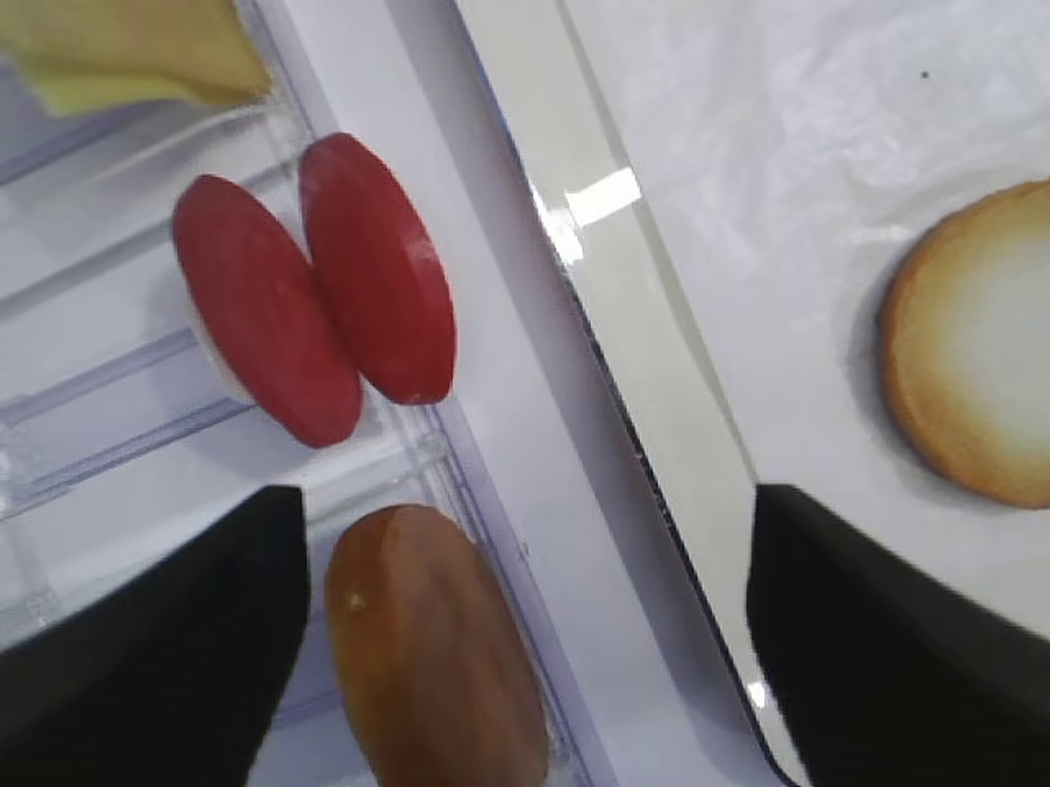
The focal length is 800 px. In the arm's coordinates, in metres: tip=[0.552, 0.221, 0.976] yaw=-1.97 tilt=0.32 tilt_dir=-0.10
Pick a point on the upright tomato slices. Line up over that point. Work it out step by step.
Upright tomato slices: pixel (320, 294)
Where the gripper would land: (569, 406)
Error right in the image: about -0.082 m
Error up in the image: about 0.039 m
Image right, in the arm's axes = (cos(yaw), sin(yaw)) = (cos(-1.97), sin(-1.97)) = (-0.389, -0.921)
Image up, in the arm's axes = (-sin(yaw), cos(yaw)) = (0.921, -0.389)
Move = error right * image right + error up * image up = -0.082 * (-0.389, -0.921) + 0.039 * (0.921, -0.389) = (0.068, 0.060) m
New position = tip + move = (0.552, 0.221) + (0.068, 0.060) = (0.620, 0.281) m
Length of the move = sqrt(0.068^2 + 0.060^2) = 0.091 m
Lined up already (within 0.02 m)? 0.091 >= 0.02, so no
